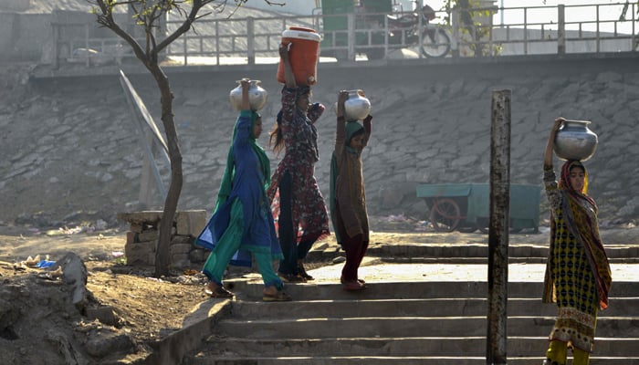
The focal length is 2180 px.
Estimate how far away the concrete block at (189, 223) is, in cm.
2123.5
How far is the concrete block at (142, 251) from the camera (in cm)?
2136.6
